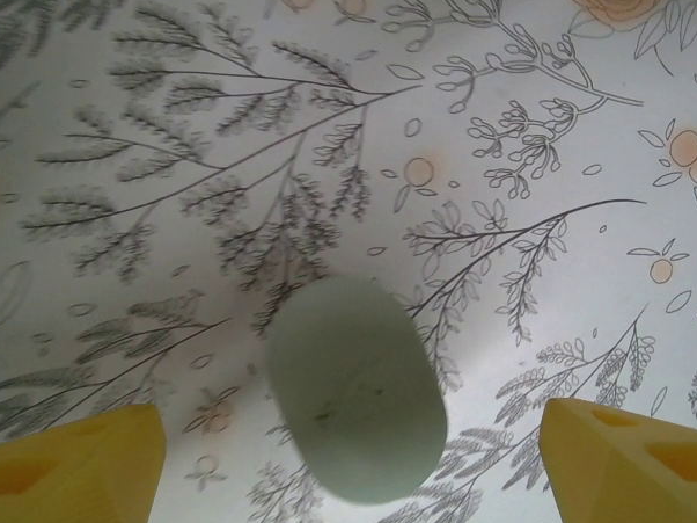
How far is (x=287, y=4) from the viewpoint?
13.4 centimetres

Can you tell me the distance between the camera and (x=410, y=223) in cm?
14.0

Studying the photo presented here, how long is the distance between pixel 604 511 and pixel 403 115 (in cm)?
11.1

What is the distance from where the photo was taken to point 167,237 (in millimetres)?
130

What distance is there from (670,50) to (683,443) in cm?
14.1

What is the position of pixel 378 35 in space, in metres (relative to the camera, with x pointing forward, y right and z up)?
(0.138, 0.009, 0.070)

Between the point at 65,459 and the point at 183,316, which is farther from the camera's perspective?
the point at 183,316

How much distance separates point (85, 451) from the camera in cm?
6.9

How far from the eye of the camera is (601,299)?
0.488ft

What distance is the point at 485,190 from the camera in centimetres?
14.3

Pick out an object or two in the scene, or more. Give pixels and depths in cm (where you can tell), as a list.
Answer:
- flowered table [525,117]: 14.4 cm
- pale green oval case [357,390]

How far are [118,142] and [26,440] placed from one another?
0.086 meters

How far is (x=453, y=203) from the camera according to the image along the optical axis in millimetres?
142

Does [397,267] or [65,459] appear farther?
[397,267]

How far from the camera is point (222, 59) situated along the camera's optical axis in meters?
0.132

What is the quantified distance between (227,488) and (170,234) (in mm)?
77

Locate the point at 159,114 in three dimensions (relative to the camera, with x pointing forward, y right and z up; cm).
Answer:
(13.0, -5.5, 4.3)
